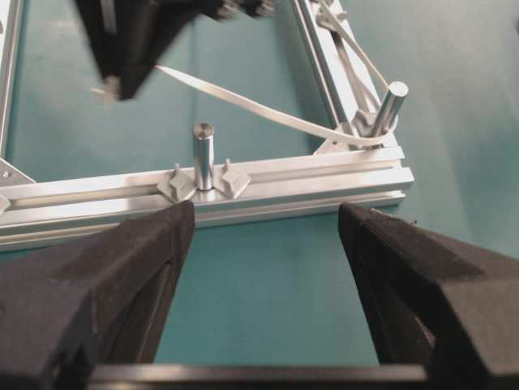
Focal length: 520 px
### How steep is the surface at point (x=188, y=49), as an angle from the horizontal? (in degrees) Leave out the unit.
0

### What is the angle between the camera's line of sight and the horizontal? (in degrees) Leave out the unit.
56

